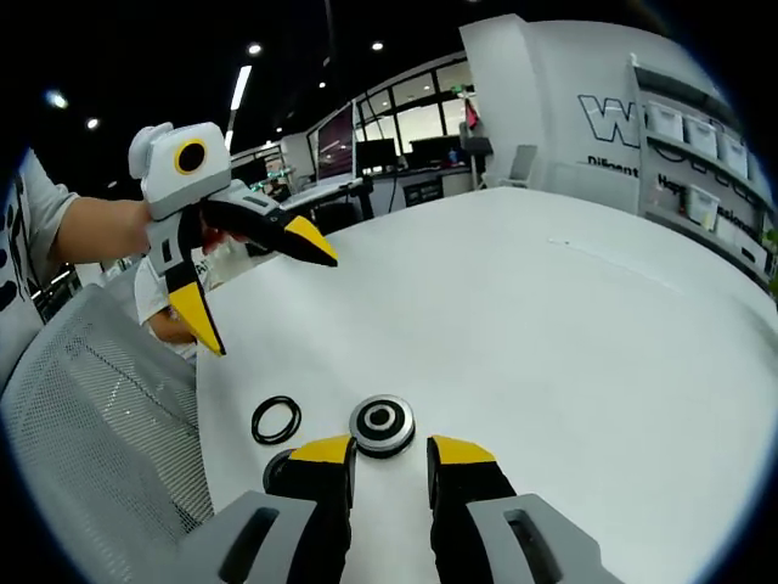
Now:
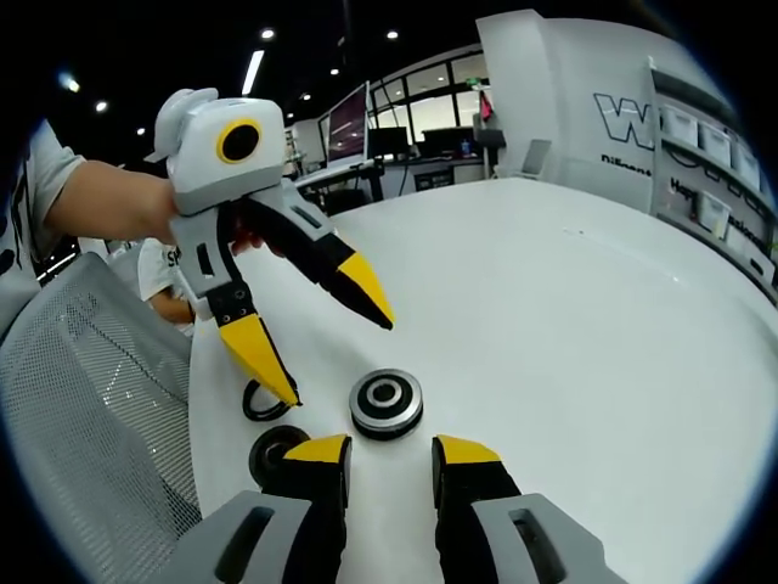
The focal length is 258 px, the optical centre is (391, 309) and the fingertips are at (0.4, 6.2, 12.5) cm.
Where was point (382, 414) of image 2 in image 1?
[378, 436]
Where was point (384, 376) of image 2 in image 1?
[380, 402]
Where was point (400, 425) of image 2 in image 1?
[394, 445]
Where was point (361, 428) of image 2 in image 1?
[361, 448]
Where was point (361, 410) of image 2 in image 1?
[360, 433]
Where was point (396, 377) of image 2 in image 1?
[390, 402]
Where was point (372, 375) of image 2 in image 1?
[369, 400]
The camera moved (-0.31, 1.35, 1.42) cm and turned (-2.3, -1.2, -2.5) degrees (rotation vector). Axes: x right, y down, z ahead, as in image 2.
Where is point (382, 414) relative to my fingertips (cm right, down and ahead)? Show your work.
Same point in image 1: (378, 436)
Lens distortion: small
Without the rotation = (378, 436) rotated by (2.3, 1.2, 2.5) degrees = (378, 423)
Disparity in y = 423 − 414 = 9 px, too small to triangulate
Depth by eye ≈ 13.1 cm
Right of the camera ≈ -0.5 cm
Down from the camera ≈ 5.7 cm
Offset = (right, down, depth) − fingertips = (-0.5, 5.7, 13.1) − (0.4, 6.2, 12.5) = (-0.9, -0.5, 0.6) cm
Between the fingers? maybe
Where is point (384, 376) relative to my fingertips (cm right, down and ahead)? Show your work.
Same point in image 1: (380, 402)
Lens distortion: too large to triangulate
Depth by eye ≈ 15.1 cm
Right of the camera ≈ -0.4 cm
Down from the camera ≈ 4.1 cm
Offset = (right, down, depth) − fingertips = (-0.4, 4.1, 15.1) − (0.4, 6.2, 12.5) = (-0.8, -2.1, 2.6) cm
Between the fingers? no
